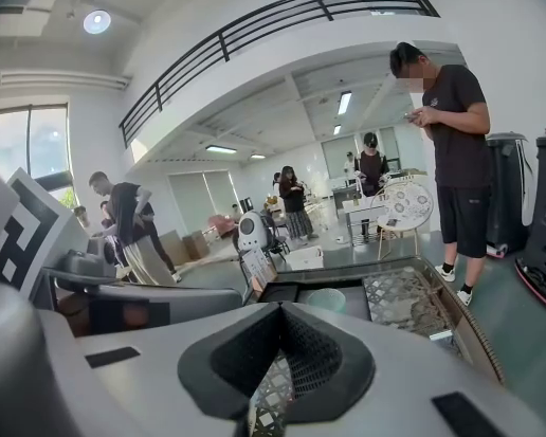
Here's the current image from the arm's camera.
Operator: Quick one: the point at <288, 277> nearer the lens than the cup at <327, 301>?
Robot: No.
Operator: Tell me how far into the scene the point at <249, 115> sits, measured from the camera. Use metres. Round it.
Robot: 3.01 m.
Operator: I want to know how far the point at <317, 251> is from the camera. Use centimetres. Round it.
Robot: 163 cm.
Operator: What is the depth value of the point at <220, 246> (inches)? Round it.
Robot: 172 in.
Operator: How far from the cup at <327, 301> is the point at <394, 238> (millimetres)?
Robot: 2001 mm.
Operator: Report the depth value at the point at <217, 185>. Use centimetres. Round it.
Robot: 558 cm.
